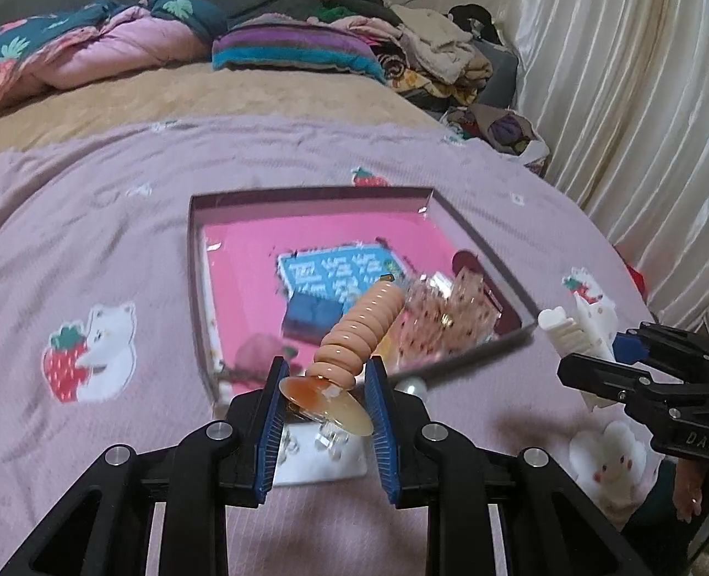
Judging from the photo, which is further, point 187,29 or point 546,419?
point 187,29

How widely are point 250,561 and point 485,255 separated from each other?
36.5 cm

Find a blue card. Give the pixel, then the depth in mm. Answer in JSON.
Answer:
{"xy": [337, 275], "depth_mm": 323}

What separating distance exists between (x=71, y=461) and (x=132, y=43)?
3.921 feet

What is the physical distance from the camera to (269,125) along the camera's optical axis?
53.9cm

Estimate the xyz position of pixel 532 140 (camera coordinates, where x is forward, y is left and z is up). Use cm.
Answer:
(140.0, -89.5, 72.1)

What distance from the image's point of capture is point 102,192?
320 mm

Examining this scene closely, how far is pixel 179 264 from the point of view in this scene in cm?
28.4

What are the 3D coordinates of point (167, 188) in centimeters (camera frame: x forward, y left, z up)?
(35.4, 22.4, 12.1)

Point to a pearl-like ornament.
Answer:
(414, 387)

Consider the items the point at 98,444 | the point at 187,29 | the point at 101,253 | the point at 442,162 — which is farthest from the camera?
the point at 187,29

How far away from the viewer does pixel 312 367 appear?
11.3 cm

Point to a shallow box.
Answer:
(196, 266)

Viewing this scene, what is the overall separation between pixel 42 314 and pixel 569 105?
1.99m

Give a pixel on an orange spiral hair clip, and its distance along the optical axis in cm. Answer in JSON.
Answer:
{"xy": [359, 335], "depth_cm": 12.5}

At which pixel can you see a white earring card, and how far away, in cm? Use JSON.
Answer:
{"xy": [326, 456], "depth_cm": 19.6}

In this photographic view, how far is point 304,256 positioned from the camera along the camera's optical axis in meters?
0.33

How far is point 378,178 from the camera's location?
18.94 inches

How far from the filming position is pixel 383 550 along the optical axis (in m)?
0.16

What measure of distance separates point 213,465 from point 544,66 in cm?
207.9

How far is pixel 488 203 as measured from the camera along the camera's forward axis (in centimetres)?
51.1

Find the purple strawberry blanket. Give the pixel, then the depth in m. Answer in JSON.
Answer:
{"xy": [50, 266], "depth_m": 0.233}

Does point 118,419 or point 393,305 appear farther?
point 118,419
